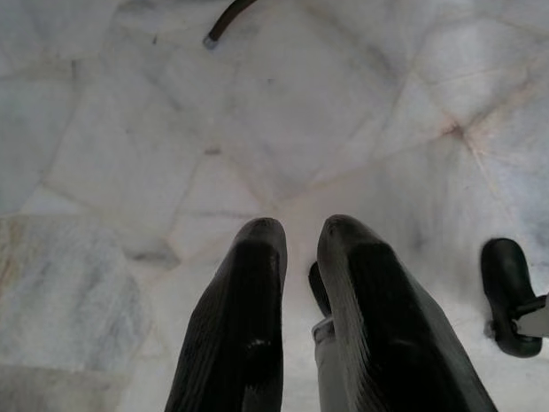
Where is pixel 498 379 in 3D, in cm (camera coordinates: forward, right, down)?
(60.4, 38.1, 29.5)

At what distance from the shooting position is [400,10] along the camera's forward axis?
689 mm

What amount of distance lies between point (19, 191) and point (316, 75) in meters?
0.72

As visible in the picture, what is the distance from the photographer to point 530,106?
63.8 centimetres

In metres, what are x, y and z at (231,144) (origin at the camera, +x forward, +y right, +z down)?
(0.723, -0.086, -0.123)

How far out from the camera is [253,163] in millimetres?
712

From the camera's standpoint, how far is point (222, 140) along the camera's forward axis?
0.73 meters

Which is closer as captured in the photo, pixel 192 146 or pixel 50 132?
pixel 192 146

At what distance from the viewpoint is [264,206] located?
2.309 ft

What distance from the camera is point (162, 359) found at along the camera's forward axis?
2.370ft

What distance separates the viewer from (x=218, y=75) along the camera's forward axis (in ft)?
2.43

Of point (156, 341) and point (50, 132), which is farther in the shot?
point (50, 132)

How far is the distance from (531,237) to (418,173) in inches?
8.61

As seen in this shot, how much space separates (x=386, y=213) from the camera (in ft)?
2.17

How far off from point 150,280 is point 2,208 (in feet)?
1.35

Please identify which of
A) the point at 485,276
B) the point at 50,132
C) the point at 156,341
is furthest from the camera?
the point at 50,132

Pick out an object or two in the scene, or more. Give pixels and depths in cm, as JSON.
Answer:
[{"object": "pale marble floor", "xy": [123, 151], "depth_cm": 77.8}]

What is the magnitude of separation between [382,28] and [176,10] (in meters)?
0.45
